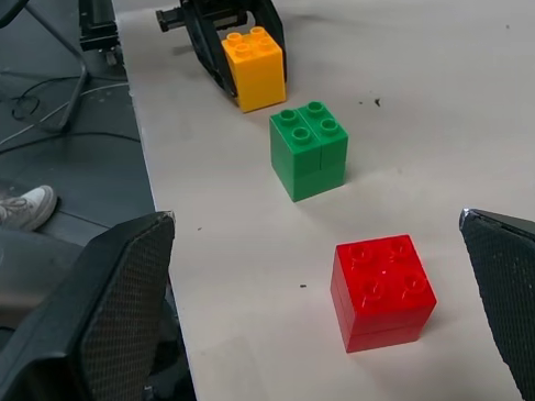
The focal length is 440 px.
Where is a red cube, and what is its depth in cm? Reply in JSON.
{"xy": [383, 298], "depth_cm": 15.6}
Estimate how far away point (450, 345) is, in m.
0.175
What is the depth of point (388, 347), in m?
0.175
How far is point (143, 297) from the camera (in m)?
0.078
